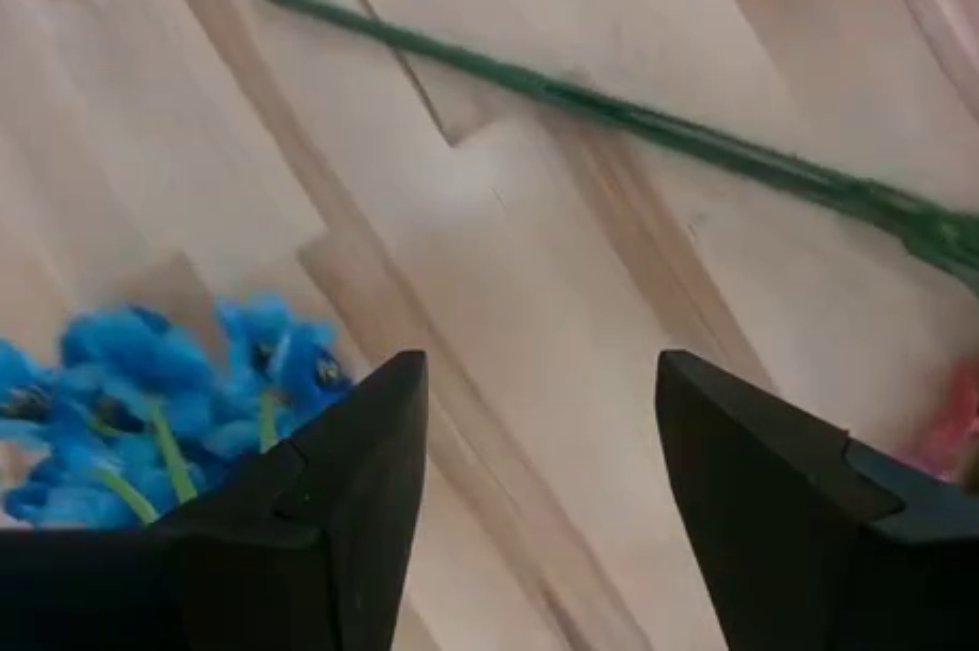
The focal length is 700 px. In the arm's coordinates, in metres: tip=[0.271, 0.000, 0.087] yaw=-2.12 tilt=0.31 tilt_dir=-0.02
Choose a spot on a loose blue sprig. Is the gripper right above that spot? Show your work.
Loose blue sprig: at (136, 414)
Spot straight below the gripper: (583, 302)
Offset right in the picture ≈ -0.111 m
Offset up in the picture ≈ -0.025 m
Picture right, in the arm's axes = (cos(yaw), sin(yaw)) = (cos(-2.12), sin(-2.12)) = (-0.522, -0.853)
Picture up, in the arm's axes = (-sin(yaw), cos(yaw)) = (0.853, -0.522)
Move = offset right × picture right + offset up × picture up = -0.111 × (-0.522, -0.853) + (-0.025) × (0.853, -0.522) = (0.037, 0.108) m
Target = tip + move = (0.271, 0.000) + (0.037, 0.108) = (0.308, 0.108) m
Distance to move = √(0.037² + 0.108²) = 0.114 m
Lined up (within 0.02 m)? 0.114 ≥ 0.02, so no
